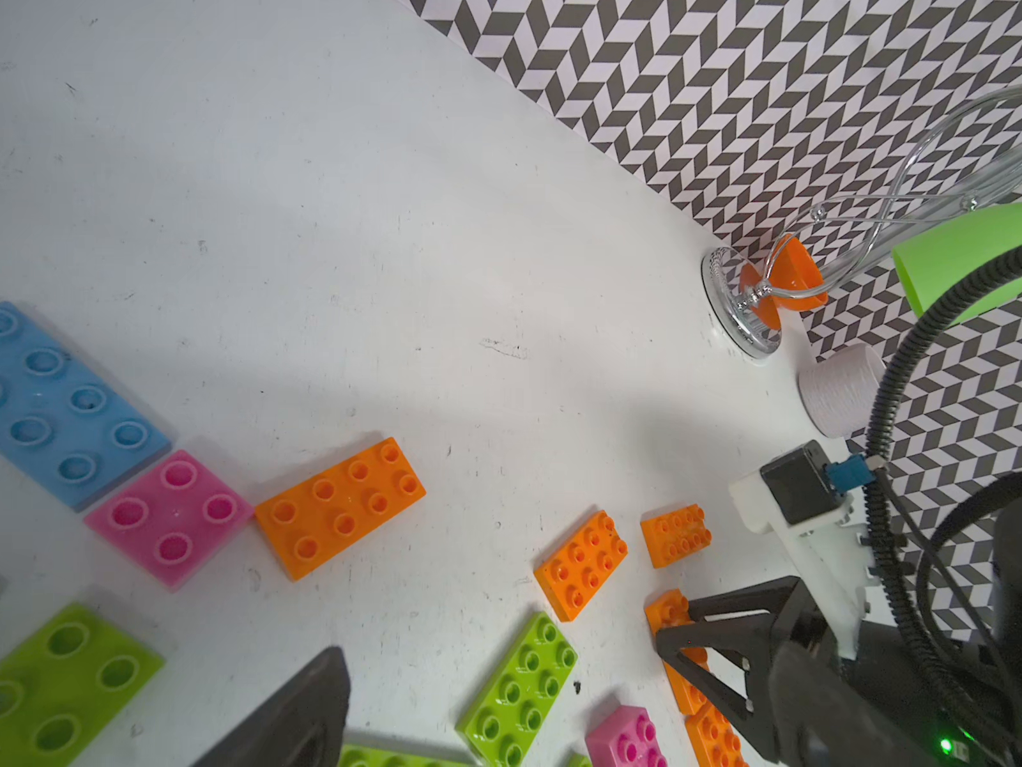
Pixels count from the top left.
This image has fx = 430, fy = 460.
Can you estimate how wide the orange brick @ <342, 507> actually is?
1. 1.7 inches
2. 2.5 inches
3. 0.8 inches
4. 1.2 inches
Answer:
4
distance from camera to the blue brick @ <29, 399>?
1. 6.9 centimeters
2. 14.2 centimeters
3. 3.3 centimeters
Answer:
2
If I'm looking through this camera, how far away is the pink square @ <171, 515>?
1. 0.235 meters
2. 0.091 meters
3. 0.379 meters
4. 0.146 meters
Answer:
4
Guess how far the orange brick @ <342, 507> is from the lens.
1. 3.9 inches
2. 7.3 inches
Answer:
2
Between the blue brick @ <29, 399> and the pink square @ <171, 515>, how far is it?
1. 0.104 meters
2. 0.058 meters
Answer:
2
